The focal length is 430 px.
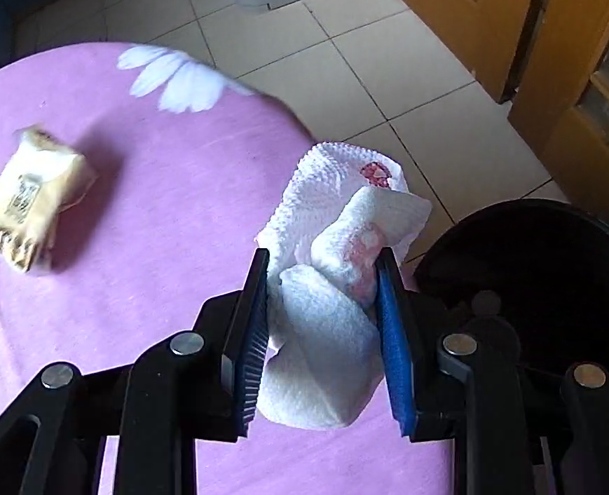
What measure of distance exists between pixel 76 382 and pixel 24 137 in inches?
7.96

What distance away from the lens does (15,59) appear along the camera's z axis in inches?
47.69

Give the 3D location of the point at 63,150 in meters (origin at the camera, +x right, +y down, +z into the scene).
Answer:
(-0.135, -0.048, 0.210)

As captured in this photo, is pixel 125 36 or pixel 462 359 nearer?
pixel 462 359

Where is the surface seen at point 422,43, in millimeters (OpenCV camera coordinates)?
(294, -498, 961)

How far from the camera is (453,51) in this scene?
930mm

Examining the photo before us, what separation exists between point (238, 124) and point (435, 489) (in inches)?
8.06

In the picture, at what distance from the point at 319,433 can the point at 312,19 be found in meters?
1.11

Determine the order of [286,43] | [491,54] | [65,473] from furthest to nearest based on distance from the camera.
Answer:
[286,43], [491,54], [65,473]

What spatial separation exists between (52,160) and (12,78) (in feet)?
0.51

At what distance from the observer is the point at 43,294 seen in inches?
8.40

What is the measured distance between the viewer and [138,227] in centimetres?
21.7

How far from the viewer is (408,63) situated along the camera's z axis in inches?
37.31

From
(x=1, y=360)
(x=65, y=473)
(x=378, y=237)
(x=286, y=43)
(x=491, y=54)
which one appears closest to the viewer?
(x=65, y=473)

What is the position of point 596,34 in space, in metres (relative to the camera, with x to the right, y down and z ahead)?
(0.441, -0.298, 0.482)

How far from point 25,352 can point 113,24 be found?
4.364ft

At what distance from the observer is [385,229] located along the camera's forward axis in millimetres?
115

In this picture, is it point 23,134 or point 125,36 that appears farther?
point 125,36

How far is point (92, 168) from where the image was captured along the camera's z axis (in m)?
0.23

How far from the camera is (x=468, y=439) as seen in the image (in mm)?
60

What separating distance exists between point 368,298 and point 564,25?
687 millimetres

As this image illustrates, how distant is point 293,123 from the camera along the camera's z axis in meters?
0.23

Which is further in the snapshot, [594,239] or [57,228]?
[594,239]
